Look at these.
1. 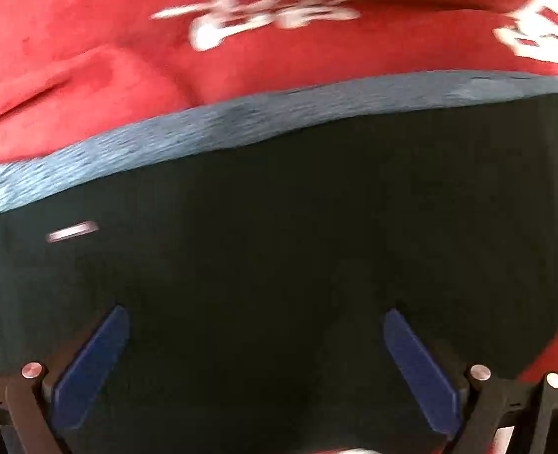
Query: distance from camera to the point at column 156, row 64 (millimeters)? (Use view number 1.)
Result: The depth is 185 mm.
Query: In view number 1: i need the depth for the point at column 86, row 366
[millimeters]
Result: The depth is 75 mm.
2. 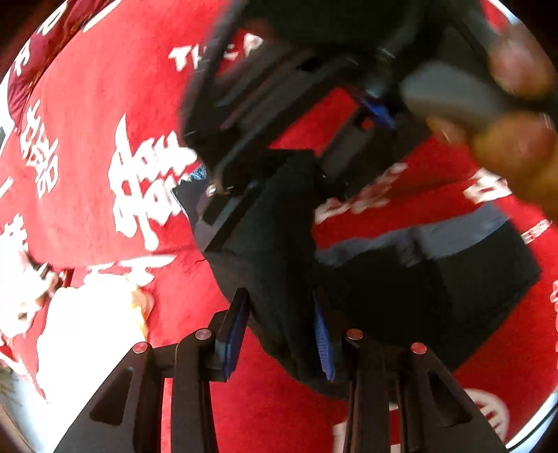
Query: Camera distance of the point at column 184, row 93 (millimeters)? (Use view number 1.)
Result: 187 mm, roughly.
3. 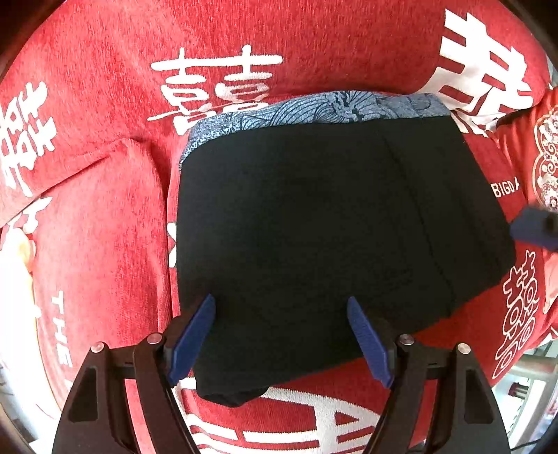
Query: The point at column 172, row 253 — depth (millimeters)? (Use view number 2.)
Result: 359 mm.
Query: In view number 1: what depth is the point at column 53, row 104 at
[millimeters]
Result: Somewhere near 155 mm.
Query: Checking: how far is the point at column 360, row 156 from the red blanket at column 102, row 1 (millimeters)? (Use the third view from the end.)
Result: 210 mm or so.
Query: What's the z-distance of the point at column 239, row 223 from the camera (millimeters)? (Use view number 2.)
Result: It's roughly 115 mm from the lens.
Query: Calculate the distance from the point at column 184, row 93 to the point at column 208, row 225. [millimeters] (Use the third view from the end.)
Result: I get 108 mm.
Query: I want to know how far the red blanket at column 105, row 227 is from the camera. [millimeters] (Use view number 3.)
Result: About 198 mm from the camera.
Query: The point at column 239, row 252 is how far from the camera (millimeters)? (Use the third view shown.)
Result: Its depth is about 116 mm.
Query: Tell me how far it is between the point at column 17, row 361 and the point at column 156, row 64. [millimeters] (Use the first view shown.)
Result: Around 213 mm, point to point.
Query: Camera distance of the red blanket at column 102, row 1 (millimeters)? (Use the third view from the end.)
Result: The red blanket at column 102, row 1 sits about 149 mm away.
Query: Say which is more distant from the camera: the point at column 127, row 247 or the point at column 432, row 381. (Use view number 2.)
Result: The point at column 127, row 247 is the more distant one.
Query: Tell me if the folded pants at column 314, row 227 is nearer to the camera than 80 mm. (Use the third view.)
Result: No.
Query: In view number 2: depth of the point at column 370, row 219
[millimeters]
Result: That's 317 mm.
